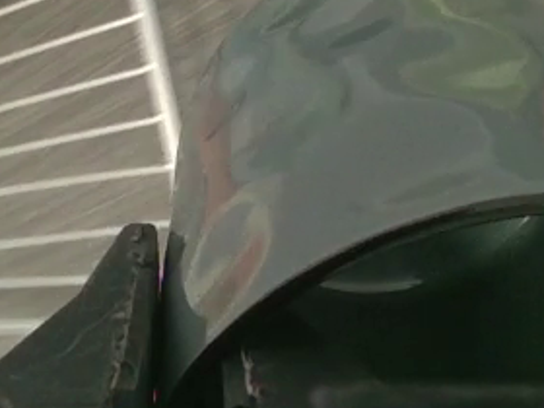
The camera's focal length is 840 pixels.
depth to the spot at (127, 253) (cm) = 13
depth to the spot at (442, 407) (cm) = 3
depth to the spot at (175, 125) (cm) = 35
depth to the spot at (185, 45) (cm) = 41
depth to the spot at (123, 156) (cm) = 45
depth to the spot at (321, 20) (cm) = 13
